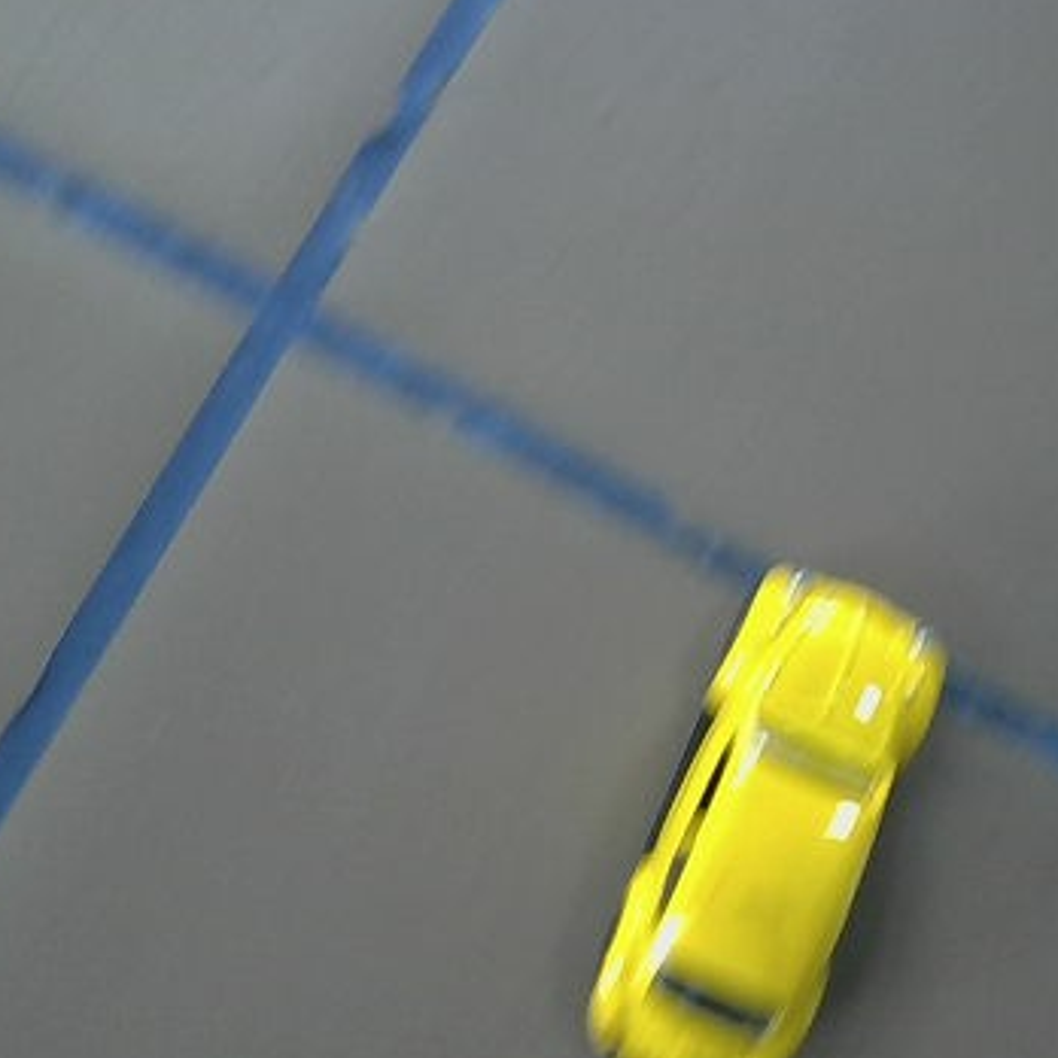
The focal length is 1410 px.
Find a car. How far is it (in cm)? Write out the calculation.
Location: (822, 697)
Endpoints: (667, 803), (859, 879)
Apparent span = √((859 - 667)² + (879 - 803)²) = 206 px
True span ≈ 4.4 cm
Distance from the camera = focal length · true span / apparent span = 1410 · 4.4 / 206 = 30.1 cm
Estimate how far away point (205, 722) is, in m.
0.313
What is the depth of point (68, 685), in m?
0.310
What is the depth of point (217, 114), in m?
0.336
